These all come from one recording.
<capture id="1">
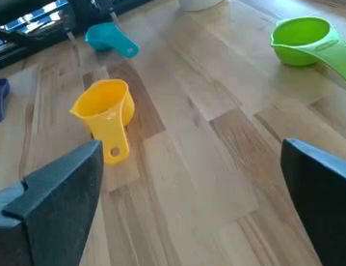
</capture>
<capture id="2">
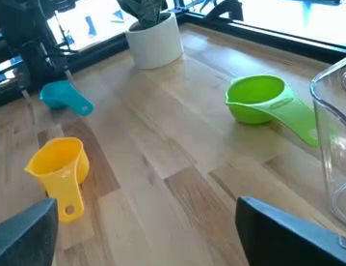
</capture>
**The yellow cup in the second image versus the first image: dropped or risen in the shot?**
dropped

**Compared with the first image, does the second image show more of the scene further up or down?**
up

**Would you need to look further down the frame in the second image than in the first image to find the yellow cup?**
yes

